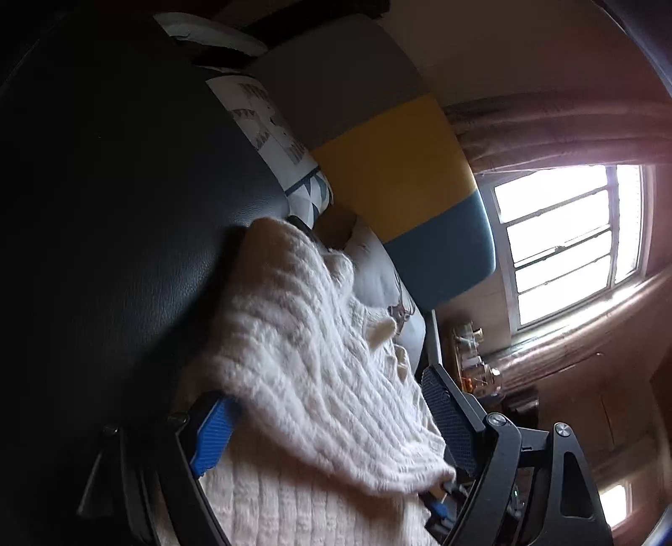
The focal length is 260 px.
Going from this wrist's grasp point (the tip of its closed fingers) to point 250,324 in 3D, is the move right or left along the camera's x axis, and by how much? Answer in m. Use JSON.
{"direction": "left", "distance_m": 0.041}

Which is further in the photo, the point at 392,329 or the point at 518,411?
the point at 518,411

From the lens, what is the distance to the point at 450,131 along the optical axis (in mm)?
638

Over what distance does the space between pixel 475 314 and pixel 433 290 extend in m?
0.626

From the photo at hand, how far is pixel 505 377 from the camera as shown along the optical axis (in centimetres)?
136.7

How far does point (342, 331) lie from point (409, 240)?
2.306 ft

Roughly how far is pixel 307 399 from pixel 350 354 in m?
0.072

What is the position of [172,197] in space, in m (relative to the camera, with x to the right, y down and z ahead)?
(-0.107, -0.065, 0.136)

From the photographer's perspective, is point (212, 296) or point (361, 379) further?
point (361, 379)

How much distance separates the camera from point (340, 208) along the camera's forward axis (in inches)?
30.41

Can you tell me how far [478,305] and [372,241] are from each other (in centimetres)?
95.7

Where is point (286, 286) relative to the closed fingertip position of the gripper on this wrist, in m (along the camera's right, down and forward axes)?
(-0.028, -0.040, 0.016)

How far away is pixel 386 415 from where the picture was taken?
0.746 ft

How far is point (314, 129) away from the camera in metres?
0.639

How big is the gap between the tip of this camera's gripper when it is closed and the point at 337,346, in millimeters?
56

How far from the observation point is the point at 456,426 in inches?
3.11

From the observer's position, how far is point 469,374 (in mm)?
1228

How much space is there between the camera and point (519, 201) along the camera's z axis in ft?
3.259

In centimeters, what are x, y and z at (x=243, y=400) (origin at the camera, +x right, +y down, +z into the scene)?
(-3.8, 4.4, 9.7)

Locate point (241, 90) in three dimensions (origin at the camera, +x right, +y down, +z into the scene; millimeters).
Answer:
(-201, -440, 396)

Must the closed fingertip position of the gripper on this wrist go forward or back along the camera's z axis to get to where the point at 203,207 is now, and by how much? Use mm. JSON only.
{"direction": "forward", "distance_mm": 31}

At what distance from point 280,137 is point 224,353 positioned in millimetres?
543

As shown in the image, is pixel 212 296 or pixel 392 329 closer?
pixel 212 296

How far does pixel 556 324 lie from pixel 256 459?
1.976m

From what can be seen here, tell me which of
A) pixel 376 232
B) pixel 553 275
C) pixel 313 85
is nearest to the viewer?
pixel 313 85

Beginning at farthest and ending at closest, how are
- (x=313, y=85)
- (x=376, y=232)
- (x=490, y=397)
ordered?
(x=490, y=397), (x=376, y=232), (x=313, y=85)

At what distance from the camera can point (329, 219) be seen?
77.8cm
